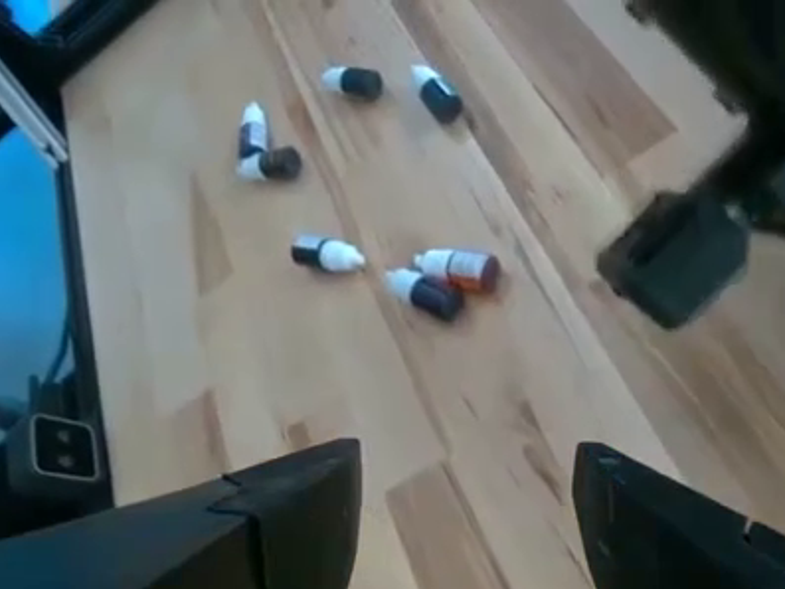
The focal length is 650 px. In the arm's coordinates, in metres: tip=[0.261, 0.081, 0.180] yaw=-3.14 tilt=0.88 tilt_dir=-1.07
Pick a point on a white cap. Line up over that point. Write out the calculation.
White cap: pixel (400, 277)
Where the gripper would land: (671, 555)
Error right in the picture ≈ -0.116 m
Error up in the picture ≈ 0.147 m
Picture right, in the arm's axes = (cos(yaw), sin(yaw)) = (cos(-3.14), sin(-3.14)) = (-1.000, -0.002)
Picture up, in the arm's axes = (-sin(yaw), cos(yaw)) = (0.002, -1.000)
Move = error right × picture right + error up × picture up = -0.116 × (-1.000, -0.002) + 0.147 × (0.002, -1.000) = (0.116, -0.147) m
Goal = tip + move = (0.261, 0.081) + (0.116, -0.147) = (0.377, -0.066) m
Length of the move = √(0.116² + (-0.147)²) = 0.187 m
Already lined up (within 0.02 m)? 0.187 ≥ 0.02, so no
